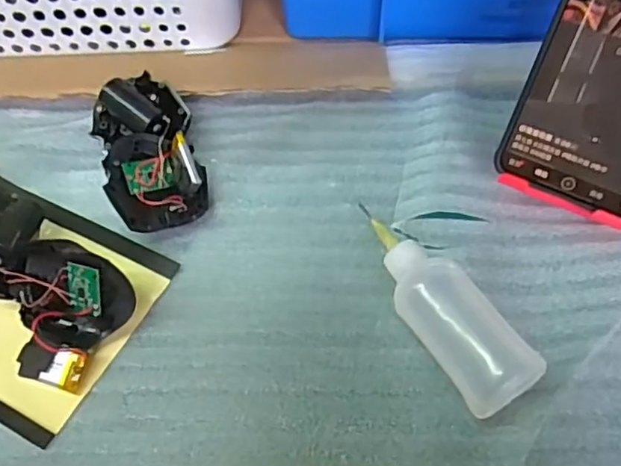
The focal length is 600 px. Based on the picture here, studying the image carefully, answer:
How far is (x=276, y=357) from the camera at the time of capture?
287 millimetres

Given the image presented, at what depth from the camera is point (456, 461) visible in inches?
10.24

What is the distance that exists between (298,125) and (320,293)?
11.9 centimetres

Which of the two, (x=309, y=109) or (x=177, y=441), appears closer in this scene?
(x=177, y=441)

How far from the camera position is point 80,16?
0.395 meters

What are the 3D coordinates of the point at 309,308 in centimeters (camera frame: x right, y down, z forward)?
(0.0, 3.8, 30.1)

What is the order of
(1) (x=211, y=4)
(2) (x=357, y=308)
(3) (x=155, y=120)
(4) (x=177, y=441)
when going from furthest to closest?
(1) (x=211, y=4) → (3) (x=155, y=120) → (2) (x=357, y=308) → (4) (x=177, y=441)

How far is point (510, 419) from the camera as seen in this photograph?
0.269 meters

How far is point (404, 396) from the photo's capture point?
10.94 inches

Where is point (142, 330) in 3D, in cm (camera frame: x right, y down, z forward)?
(-8.4, 4.9, 30.0)

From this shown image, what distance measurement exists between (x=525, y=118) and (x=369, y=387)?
15.5 cm

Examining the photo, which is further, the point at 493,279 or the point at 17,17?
the point at 17,17

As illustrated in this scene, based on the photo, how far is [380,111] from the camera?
37.6cm

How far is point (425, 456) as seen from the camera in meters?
0.262

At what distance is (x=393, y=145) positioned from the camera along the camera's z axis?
1.182 feet

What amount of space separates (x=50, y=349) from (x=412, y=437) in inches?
6.81

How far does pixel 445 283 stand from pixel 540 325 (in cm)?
5.6

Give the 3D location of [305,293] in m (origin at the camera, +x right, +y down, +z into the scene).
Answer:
(-0.003, 0.031, 0.307)

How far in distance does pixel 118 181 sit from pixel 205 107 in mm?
85

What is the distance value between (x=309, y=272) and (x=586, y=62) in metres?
0.169

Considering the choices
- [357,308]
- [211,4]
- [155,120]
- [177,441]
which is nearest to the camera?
[177,441]

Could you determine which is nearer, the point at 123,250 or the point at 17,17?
the point at 123,250

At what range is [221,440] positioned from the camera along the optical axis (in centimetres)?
26.6
